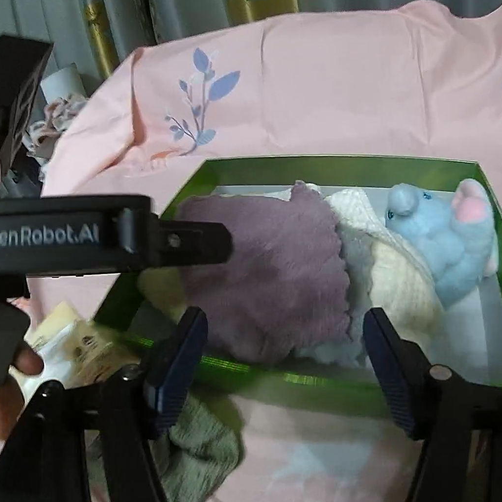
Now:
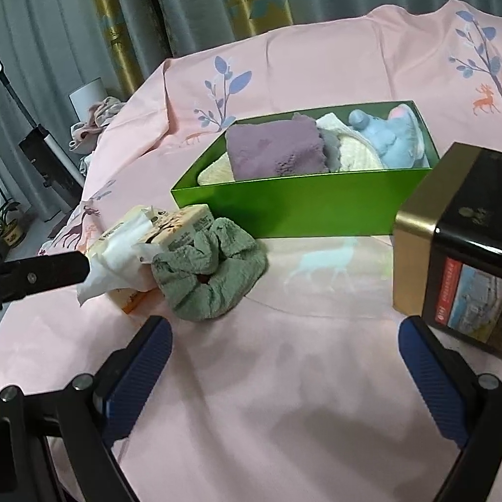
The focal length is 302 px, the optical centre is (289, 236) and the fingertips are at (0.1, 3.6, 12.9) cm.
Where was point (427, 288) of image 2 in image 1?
out of view
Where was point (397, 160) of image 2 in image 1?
[459, 289]
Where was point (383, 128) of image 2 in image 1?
[444, 227]
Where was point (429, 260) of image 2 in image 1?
out of view
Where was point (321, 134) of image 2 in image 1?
[341, 242]
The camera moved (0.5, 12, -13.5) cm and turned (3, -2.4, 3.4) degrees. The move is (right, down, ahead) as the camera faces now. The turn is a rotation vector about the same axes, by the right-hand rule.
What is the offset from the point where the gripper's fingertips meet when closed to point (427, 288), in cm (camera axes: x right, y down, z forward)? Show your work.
In image 1: out of view, so can't triangulate
Depth ≈ 16.6 cm
Right of the camera ≈ 8.4 cm
Down from the camera ≈ 3.1 cm
From the fingertips = (right, down, depth) − fingertips = (8.4, 3.1, 16.6) − (0.1, 3.6, 12.9) = (8.3, -0.5, 3.7) cm
Is that point where the fingertips would close? no
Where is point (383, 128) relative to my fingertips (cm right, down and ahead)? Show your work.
In image 1: (444, 227)
Lens distortion: too large to triangulate
Depth ≈ 31.4 cm
Right of the camera ≈ 10.7 cm
Down from the camera ≈ -12.3 cm
From the fingertips = (right, down, depth) − fingertips = (10.7, -12.3, 31.4) − (0.1, 3.6, 12.9) = (10.6, -15.9, 18.5) cm
Is that point where the fingertips would close? no
